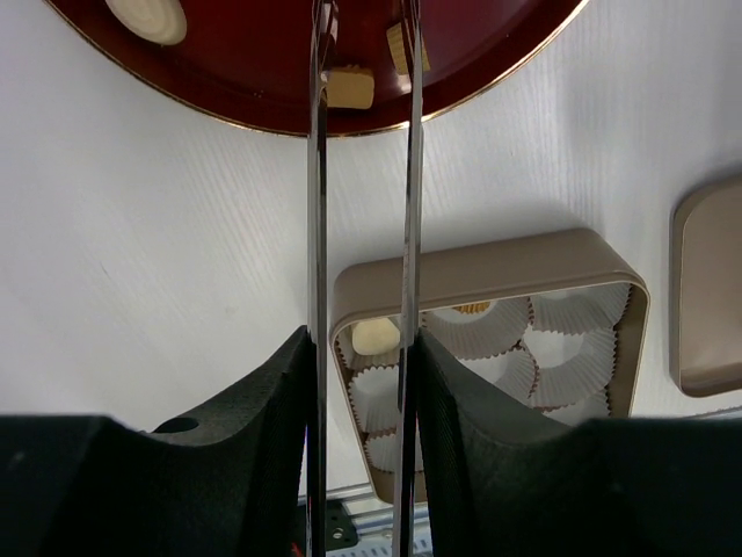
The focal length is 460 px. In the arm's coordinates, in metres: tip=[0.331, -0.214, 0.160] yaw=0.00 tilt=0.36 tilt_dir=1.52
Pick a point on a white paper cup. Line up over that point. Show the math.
White paper cup: pixel (485, 335)
Where the gripper would land: (359, 192)
Gap right in the image: about 0.086 m
Gap up in the image: about -0.096 m
Image right, in the arm's axes = (cos(yaw), sin(yaw)) = (cos(0.00), sin(0.00)) = (1.000, 0.000)
Image up, in the arm's axes = (-sin(yaw), cos(yaw)) = (0.000, 1.000)
Move = gap right * image right + gap up * image up = 0.086 * (1.000, 0.000) + (-0.096) * (0.000, 1.000) = (0.086, -0.096) m
Goal = tip + move = (0.331, -0.214) + (0.086, -0.096) = (0.417, -0.310) m
Distance to move = sqrt(0.086^2 + (-0.096)^2) = 0.129 m
Lined up before the move (within 0.02 m)? 0.129 >= 0.02, so no
